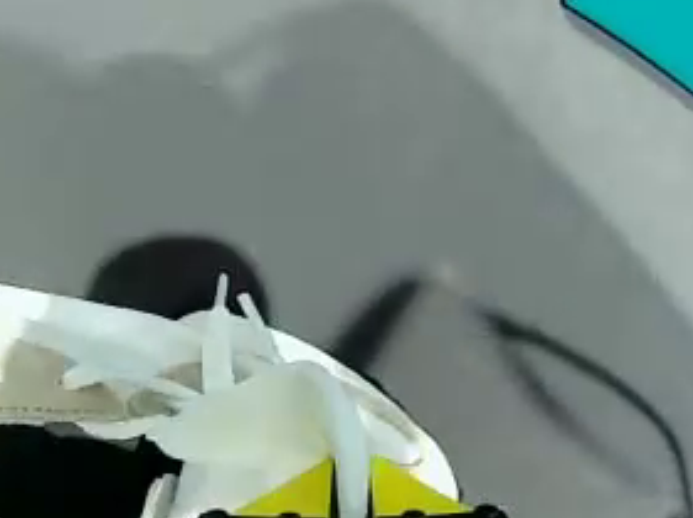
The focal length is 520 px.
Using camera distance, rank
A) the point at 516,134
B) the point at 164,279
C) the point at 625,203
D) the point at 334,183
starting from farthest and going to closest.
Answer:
the point at 625,203
the point at 516,134
the point at 334,183
the point at 164,279

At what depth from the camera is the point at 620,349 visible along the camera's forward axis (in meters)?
0.261

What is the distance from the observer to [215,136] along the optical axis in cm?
19.9

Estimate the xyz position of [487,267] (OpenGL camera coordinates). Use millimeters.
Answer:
(64, -4, -235)

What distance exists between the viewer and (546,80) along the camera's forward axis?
0.247 meters

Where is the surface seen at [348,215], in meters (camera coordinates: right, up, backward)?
(0.001, 0.018, -0.215)

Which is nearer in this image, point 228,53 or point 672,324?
point 228,53

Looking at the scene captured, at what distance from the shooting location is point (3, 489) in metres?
0.169

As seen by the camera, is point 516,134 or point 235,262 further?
point 516,134

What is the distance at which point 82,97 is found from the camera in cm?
18.2

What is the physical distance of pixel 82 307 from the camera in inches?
6.91

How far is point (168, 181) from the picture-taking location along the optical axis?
193 millimetres

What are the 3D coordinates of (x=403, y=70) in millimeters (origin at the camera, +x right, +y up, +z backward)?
(25, 84, -223)

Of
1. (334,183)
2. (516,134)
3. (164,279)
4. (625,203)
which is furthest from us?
(625,203)

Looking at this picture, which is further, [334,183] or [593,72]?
[593,72]

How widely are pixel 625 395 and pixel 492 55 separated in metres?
0.201

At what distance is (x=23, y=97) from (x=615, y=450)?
34.8 cm

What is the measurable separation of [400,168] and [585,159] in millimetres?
109

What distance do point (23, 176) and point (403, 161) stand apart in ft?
0.518

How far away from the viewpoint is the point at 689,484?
0.951 ft

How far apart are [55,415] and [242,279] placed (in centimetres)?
9.3

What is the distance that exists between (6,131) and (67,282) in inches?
2.63

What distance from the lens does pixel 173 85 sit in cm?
19.3
